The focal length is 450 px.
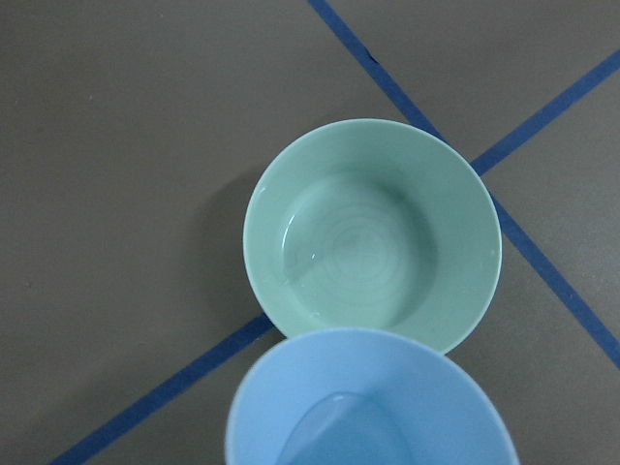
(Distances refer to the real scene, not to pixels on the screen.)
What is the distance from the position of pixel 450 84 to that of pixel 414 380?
7.66 inches

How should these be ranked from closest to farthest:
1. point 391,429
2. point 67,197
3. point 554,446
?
point 391,429 < point 554,446 < point 67,197

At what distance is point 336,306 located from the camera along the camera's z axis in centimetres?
23.6

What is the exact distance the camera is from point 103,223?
0.250 metres

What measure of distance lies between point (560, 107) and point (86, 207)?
0.938 ft

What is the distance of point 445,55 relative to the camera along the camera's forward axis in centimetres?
27.9

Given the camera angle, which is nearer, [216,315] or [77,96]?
[216,315]

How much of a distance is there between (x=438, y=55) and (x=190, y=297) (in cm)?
20.9

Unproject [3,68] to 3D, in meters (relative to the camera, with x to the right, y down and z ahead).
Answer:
(-0.188, -0.100, 0.272)

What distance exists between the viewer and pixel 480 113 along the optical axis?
270 millimetres

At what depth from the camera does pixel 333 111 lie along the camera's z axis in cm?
26.8

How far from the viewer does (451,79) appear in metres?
0.275

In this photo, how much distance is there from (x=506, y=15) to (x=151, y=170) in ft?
0.797

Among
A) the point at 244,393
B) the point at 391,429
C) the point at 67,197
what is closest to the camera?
the point at 244,393

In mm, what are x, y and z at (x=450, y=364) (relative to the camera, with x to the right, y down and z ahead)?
(45, 43, 142)

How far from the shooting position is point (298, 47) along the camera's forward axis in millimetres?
279

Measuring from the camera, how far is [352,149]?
0.234 m

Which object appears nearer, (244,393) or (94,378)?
(244,393)

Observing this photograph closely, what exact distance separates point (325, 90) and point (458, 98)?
0.082 meters

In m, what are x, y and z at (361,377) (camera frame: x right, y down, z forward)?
(0.018, 0.050, 0.153)

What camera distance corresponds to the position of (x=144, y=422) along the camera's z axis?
0.737ft

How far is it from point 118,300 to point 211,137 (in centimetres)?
10.6

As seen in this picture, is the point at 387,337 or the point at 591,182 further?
the point at 591,182
